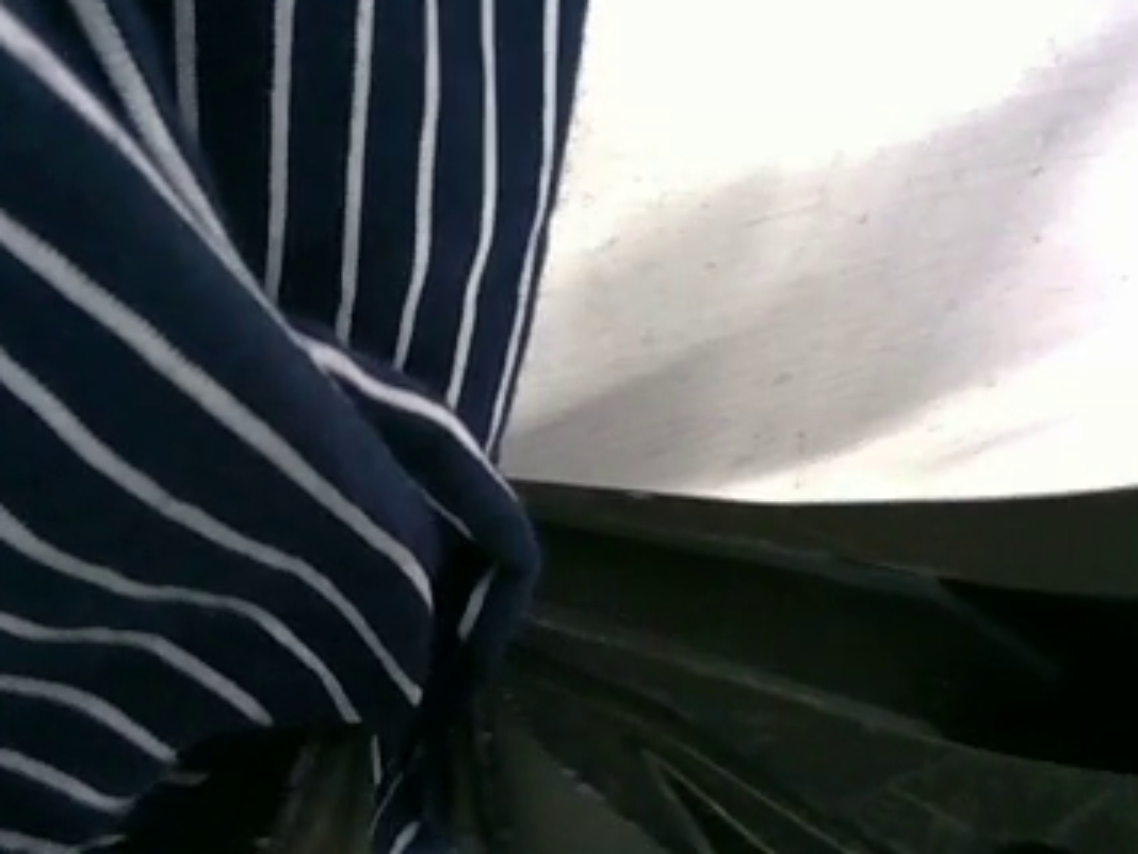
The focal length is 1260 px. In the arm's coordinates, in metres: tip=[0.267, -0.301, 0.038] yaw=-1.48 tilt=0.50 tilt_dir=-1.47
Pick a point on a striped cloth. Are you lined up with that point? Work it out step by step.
Striped cloth: pixel (1, 164)
Spot straight below the gripper: (418, 674)
Gap right in the picture ≈ -0.027 m
Gap up in the picture ≈ 0.079 m
Picture right, in the arm's axes = (cos(yaw), sin(yaw)) = (cos(-1.48), sin(-1.48)) = (0.091, -0.996)
Picture up, in the arm's axes = (-sin(yaw), cos(yaw)) = (0.996, 0.091)
Move = gap right × picture right + gap up × picture up = -0.027 × (0.091, -0.996) + 0.079 × (0.996, 0.091) = (0.076, 0.034) m
Goal = tip + move = (0.267, -0.301) + (0.076, 0.034) = (0.343, -0.267) m
Distance to move = √(0.076² + 0.034²) = 0.083 m
Lined up (within 0.02 m)? 0.083 ≥ 0.02, so no
